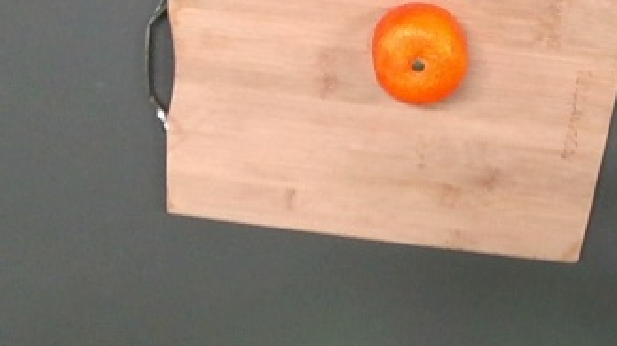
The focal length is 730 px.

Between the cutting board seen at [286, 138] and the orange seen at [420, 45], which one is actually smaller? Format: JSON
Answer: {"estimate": "orange"}
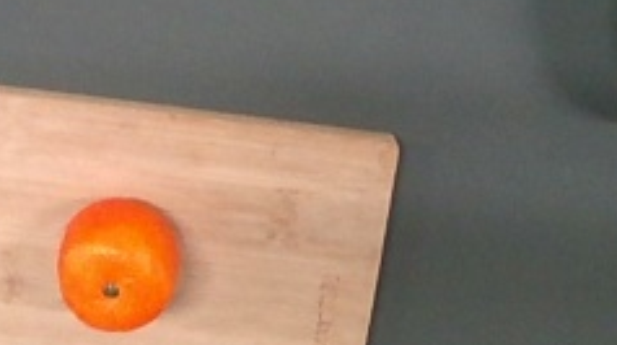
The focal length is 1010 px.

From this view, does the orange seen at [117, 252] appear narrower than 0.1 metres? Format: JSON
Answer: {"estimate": true}
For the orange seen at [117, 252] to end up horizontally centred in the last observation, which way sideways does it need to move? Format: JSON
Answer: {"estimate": "right"}
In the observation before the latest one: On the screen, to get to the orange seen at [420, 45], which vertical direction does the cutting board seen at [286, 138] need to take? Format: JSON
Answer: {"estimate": "up"}
